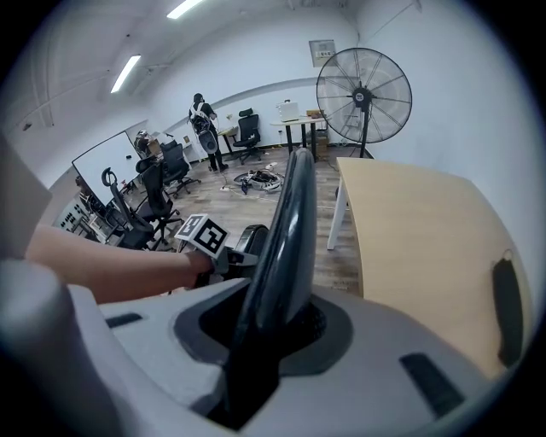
camera range to the spot at [224, 187] (cm) = 221.2
excess range of the spot at [297, 118] relative to the spot at [187, 285] (cm) = 139.8
the spot at [332, 112] z distance from camera (cm) = 88.6
measured distance the spot at [268, 290] to the spot at [297, 118] (cm) = 225.3
the spot at [178, 268] to the spot at [224, 187] dist (cm) = 219.2
distance from camera to the spot at [268, 290] (cm) = 6.7
